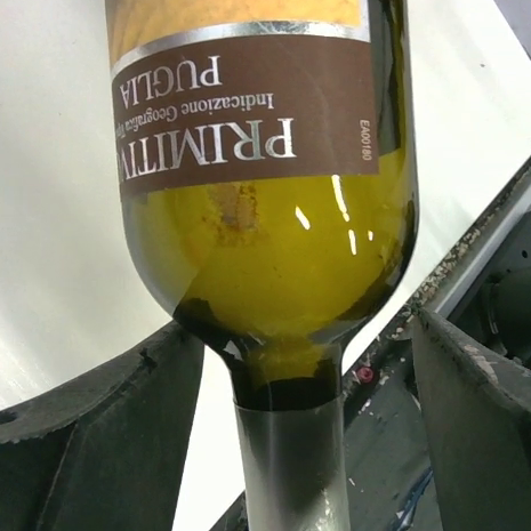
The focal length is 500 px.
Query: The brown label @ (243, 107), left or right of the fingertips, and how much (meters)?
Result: It comes to 0.011 meters left.
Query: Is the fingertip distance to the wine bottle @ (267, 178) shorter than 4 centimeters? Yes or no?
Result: no
